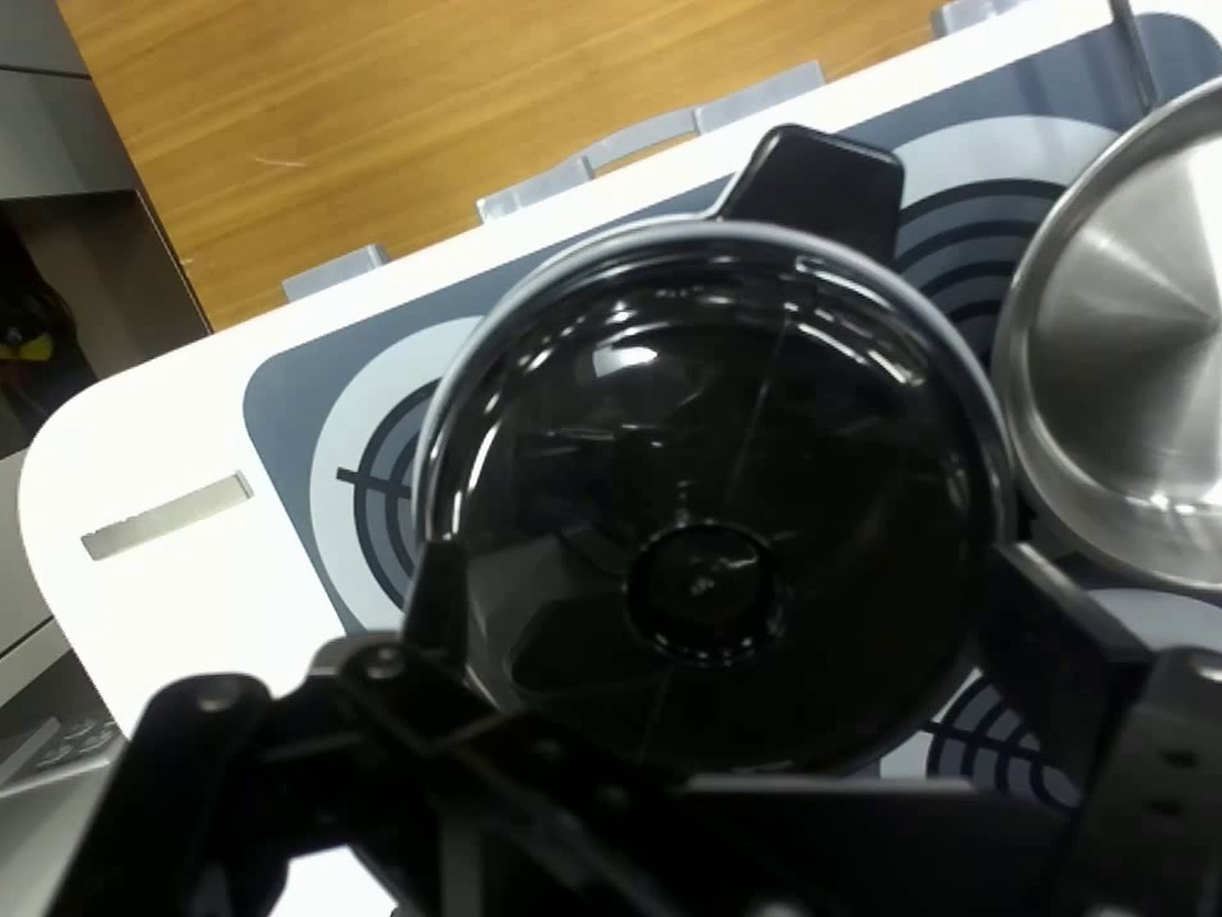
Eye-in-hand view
- object width the round black knob (m): 0.026
